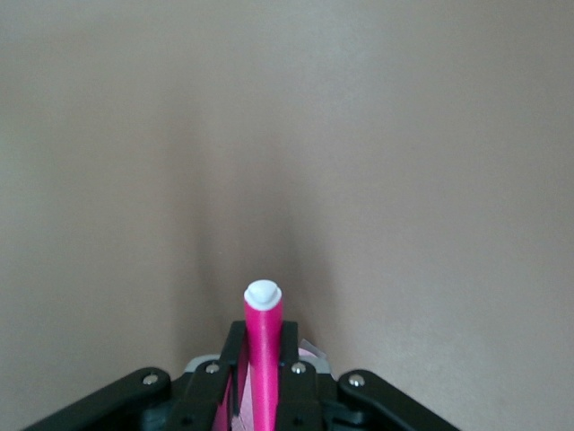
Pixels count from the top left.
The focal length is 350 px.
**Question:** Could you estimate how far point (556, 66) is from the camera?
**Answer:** Close to 32 cm.

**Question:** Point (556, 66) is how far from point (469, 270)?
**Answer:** Somewhere around 21 cm.

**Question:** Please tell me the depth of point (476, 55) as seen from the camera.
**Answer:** Point (476, 55) sits about 33 cm away.

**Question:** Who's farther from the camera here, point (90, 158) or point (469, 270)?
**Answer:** Point (90, 158).

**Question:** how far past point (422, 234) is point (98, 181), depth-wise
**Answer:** Approximately 6 cm.

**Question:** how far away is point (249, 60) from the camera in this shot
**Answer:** 36 cm or so.

